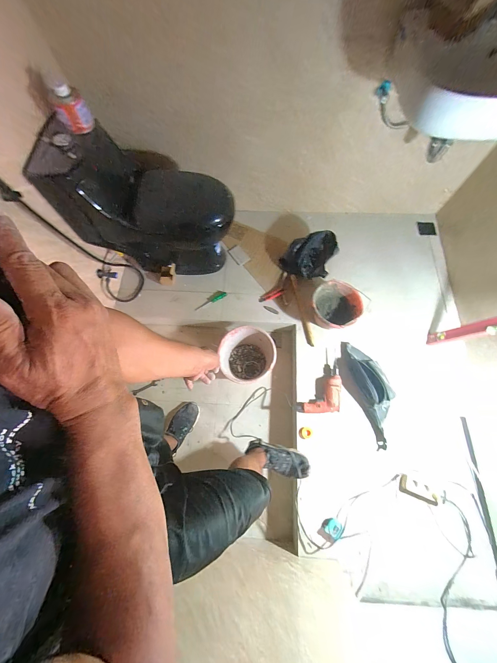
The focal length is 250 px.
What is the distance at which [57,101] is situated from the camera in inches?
34.20

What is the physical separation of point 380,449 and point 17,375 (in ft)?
4.289

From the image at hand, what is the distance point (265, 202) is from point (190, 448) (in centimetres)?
156.2

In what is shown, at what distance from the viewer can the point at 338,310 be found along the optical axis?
4.207 feet

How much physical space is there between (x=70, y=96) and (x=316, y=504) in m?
1.804

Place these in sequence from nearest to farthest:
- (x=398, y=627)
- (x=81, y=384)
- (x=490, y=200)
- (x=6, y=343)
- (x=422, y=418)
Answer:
1. (x=6, y=343)
2. (x=81, y=384)
3. (x=398, y=627)
4. (x=422, y=418)
5. (x=490, y=200)

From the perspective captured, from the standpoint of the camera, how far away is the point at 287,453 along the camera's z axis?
1.040 metres

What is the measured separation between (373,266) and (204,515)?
157.5 cm

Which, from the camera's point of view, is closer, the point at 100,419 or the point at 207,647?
the point at 100,419

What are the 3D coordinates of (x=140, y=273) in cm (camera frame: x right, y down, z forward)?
(-64.3, -34.4, 147.6)

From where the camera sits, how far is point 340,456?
1122 millimetres

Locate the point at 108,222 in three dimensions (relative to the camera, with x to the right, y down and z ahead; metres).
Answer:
(-0.580, -0.450, 1.025)

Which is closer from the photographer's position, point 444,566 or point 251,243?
point 444,566

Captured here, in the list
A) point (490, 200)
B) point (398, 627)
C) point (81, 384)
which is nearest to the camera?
point (81, 384)

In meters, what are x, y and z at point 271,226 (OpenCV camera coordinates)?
(0.160, -0.736, 1.732)

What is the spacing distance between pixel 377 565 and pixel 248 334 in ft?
3.552

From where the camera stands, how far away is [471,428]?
1.155 meters

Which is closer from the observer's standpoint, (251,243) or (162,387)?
(162,387)

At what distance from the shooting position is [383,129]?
1191 mm

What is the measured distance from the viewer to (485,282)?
57.02 inches

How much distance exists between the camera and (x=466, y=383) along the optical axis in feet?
3.968

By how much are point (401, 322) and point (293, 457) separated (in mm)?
975

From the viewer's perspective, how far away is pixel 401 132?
3.912 feet
